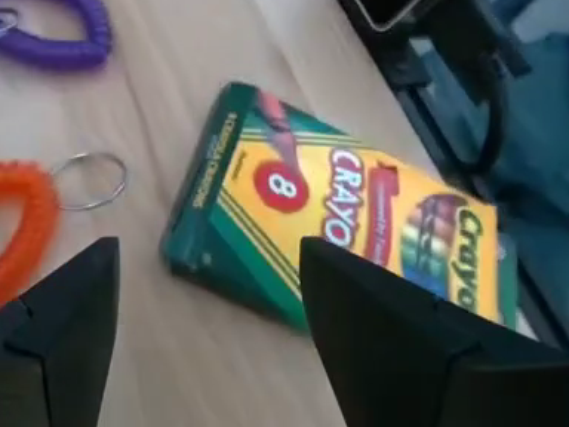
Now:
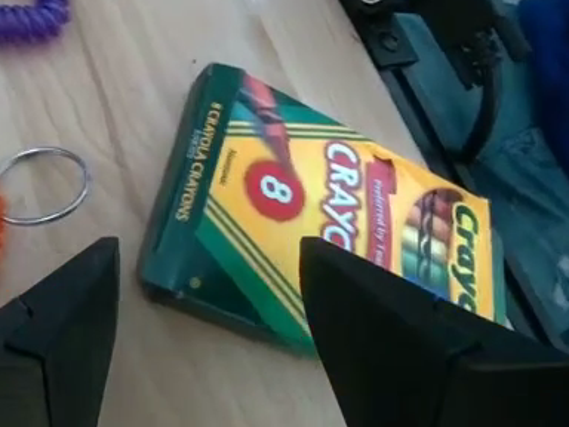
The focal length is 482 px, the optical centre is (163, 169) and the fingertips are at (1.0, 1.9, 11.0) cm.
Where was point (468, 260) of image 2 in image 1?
[471, 258]
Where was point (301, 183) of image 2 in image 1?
[306, 182]
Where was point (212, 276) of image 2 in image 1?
[222, 254]
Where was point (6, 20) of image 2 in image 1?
[62, 52]
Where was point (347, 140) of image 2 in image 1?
[353, 148]
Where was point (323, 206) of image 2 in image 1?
[326, 202]
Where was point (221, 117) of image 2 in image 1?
[236, 125]
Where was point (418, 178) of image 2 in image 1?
[422, 184]
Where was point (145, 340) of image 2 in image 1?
[167, 307]
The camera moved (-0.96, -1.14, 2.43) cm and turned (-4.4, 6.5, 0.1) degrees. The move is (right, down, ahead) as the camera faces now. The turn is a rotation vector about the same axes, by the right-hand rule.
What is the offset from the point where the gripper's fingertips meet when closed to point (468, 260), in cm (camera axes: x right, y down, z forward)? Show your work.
Match in image 1: (471, 258)
Lens distortion: small
Corrected for the turn = (471, 258) rotated by (4.4, -6.5, -0.1) degrees = (396, 215)
Shift in x = 396 - 468 = -72 px
Pixels from centre = 396 - 163 = 233 px
Depth = (focal length * move right - pixels from centre * move ahead) / shift = (482 * (-0.96) - 233 * 2.43) / (-72) = (-462.72 - 566.19) / (-72) = -1028.91 / (-72) = 14.3 cm
Right of the camera: about 9.2 cm
Down from the camera: about 2.7 cm
Offset = (right, down, depth) - fingertips = (9.2, 2.7, 14.3) - (1.0, 1.9, 11.0) = (8.2, 0.8, 3.3) cm
Between the fingers? no
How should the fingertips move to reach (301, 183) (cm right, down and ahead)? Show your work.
Match in image 1: (306, 182)
Lens distortion: small
Corrected for the turn = (306, 182) rotated by (4.4, -6.5, -0.1) degrees = (248, 145)
Shift in x = 248 - 301 = -53 px
Pixels from centre = 248 - 163 = 85 px
Depth = (focal length * move right - pixels from centre * move ahead) / shift = (482 * (-0.96) - 85 * 2.43) / (-53) = (-462.72 - 206.55) / (-53) = -669.27 / (-53) = 12.6 cm
Right of the camera = (x - centre x) * depth / focal length = (301 - 163) * 12.6 / 482 = 3.6 cm
Down from the camera = (y - centre y) * depth / focal length = (183 - 169) * 12.6 / 482 = 0.4 cm
Offset = (right, down, depth) - fingertips = (3.6, 0.4, 12.6) - (1.0, 1.9, 11.0) = (2.6, -1.5, 1.6) cm
Between the fingers? no
